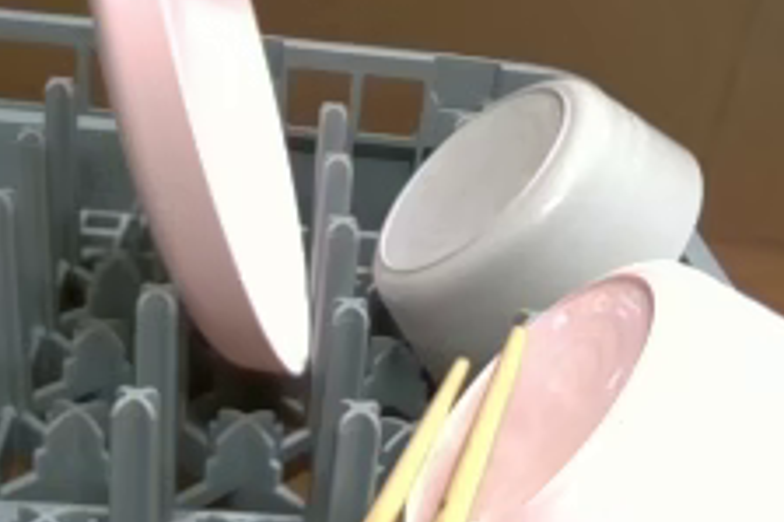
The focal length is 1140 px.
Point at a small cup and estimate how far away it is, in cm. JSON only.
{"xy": [554, 197], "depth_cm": 33.7}
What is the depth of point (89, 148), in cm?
47.7
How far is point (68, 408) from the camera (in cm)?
38.2
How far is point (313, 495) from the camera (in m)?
0.350
